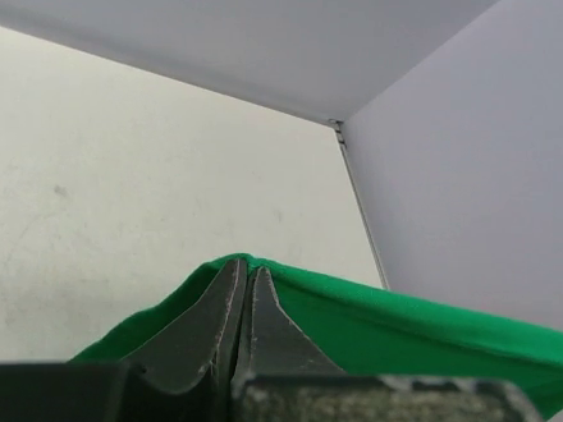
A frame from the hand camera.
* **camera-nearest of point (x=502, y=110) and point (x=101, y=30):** Point (x=101, y=30).
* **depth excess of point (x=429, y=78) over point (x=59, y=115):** 0.345 meters.
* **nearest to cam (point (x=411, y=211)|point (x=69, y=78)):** Point (x=69, y=78).
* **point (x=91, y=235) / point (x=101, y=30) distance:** 0.337 meters.
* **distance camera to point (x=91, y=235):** 0.645 meters.
